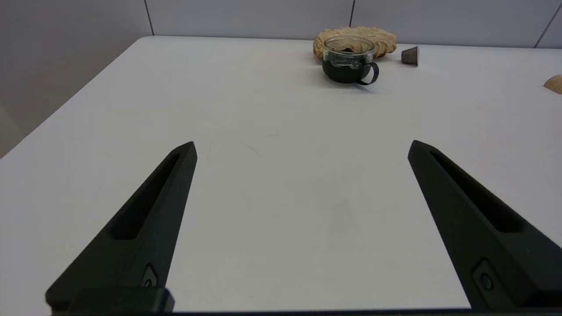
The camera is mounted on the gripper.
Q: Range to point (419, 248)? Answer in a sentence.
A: I'd estimate 22.2 centimeters.
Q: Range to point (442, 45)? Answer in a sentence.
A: I'd estimate 59.4 centimeters.
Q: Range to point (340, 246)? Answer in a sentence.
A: I'd estimate 22.3 centimeters.
